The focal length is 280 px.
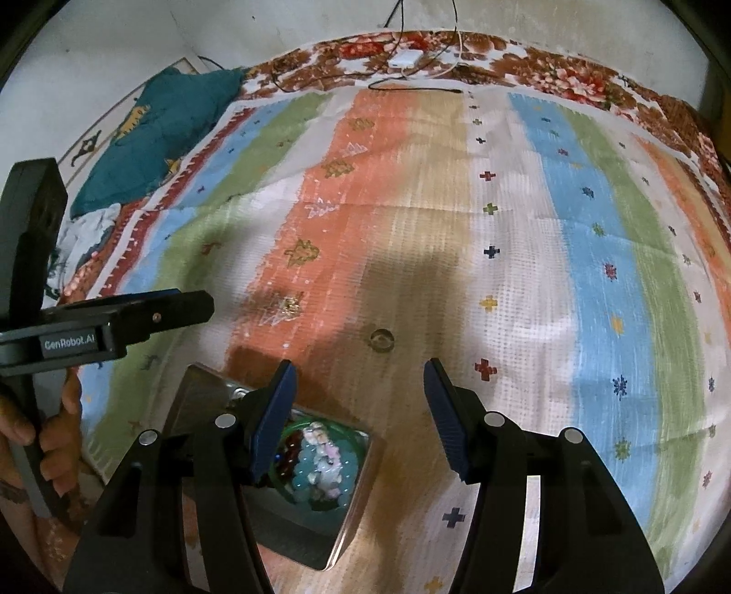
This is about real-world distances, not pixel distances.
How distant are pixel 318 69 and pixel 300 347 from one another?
798 millimetres

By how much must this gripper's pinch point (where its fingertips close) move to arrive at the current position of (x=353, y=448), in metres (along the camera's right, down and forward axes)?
(-0.009, 0.069, 0.050)

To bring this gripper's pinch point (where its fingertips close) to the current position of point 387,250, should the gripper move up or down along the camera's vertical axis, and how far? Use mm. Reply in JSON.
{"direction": "up", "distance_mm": 85}

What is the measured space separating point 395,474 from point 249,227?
1.025ft

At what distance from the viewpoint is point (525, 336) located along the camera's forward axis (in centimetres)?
20.4

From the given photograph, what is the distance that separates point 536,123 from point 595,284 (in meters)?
0.34

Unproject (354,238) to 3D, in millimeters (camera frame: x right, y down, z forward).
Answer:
(-10, -62, 283)

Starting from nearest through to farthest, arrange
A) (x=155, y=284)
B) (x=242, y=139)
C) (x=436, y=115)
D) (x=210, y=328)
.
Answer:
(x=210, y=328) < (x=155, y=284) < (x=436, y=115) < (x=242, y=139)

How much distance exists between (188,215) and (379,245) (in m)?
0.33

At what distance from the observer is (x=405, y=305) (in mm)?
238

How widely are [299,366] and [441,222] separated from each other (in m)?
0.20

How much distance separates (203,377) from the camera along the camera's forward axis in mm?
171

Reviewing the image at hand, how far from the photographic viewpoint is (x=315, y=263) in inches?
10.92

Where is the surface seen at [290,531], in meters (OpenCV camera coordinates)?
(-0.057, 0.177, 0.155)

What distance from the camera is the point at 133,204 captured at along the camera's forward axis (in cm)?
45.7

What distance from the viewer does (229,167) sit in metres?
0.43

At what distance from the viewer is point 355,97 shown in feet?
1.52

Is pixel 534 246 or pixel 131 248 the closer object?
pixel 534 246

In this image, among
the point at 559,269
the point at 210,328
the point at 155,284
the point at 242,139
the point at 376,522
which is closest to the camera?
the point at 376,522

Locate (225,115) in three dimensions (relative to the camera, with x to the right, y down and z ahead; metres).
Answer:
(-0.379, -0.505, 0.579)

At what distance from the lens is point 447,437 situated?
84 millimetres

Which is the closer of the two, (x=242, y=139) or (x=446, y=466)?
(x=446, y=466)

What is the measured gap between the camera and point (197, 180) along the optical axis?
17.23 inches

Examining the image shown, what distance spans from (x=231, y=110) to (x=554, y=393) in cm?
89.4

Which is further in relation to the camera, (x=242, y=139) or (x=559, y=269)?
(x=242, y=139)

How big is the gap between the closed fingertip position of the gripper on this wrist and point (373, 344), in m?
0.10

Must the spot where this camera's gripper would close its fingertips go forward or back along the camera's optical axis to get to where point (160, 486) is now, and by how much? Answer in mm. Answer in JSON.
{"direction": "back", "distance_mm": 84}
